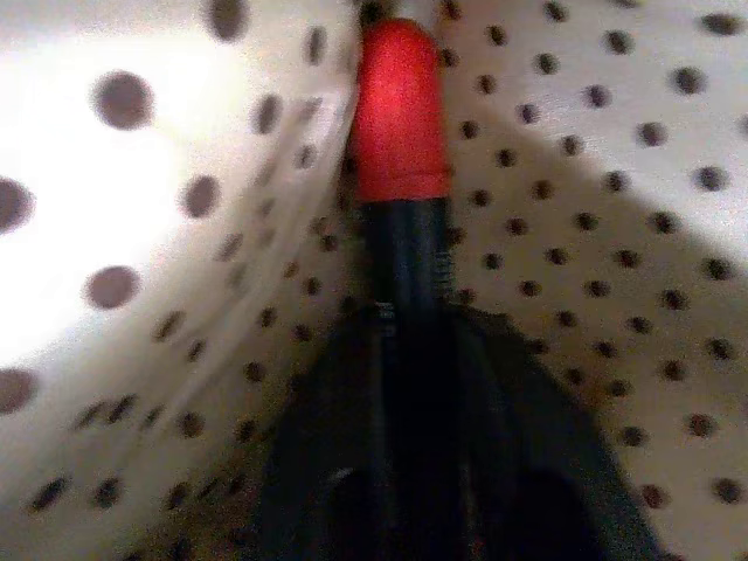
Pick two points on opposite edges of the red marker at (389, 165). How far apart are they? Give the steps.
Actual size ≈ 1.7 cm
Edge pixels: (358, 168), (445, 160)
Size in pixels = sqrt((445 - 358)^2 + (168 - 160)^2) = 87 px
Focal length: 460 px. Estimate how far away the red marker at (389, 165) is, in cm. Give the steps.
Depth = focal length * actual size / size in pixels = 460 * 1.7 / 87 = 9.0 cm
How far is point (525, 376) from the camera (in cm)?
7.3
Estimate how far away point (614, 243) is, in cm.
9.3
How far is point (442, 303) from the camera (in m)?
0.091
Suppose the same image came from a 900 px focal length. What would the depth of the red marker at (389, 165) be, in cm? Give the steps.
Depth = focal length * actual size / size in pixels = 900 * 1.7 / 87 = 17.6 cm
